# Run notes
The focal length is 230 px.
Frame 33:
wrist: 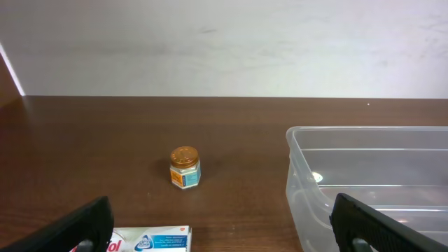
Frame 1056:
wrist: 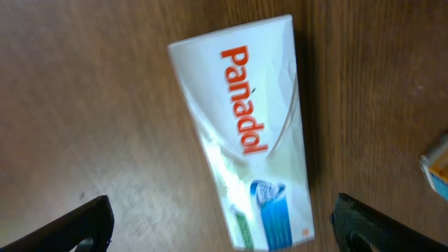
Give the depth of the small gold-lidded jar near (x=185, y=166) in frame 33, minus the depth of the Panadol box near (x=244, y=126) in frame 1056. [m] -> 0.204
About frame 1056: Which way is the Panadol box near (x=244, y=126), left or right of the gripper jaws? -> right
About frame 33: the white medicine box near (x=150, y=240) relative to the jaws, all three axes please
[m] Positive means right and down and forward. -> (-0.074, +0.131, +0.083)
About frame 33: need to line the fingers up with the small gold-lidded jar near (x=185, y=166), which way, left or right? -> left
